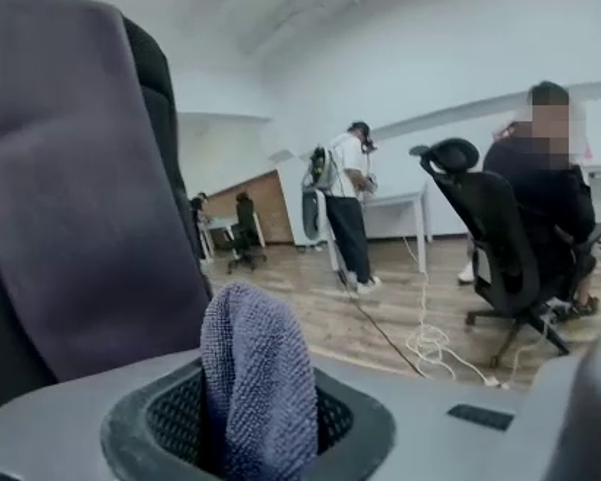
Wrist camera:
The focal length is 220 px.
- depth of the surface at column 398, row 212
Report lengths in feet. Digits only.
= 9.6
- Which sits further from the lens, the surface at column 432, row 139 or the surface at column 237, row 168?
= surface at column 237, row 168
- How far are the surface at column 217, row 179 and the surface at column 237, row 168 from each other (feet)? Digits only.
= 2.2
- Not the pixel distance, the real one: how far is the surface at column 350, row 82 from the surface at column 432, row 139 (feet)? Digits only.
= 3.9
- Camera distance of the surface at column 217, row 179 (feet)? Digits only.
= 14.4
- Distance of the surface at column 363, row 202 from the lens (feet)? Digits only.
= 7.0
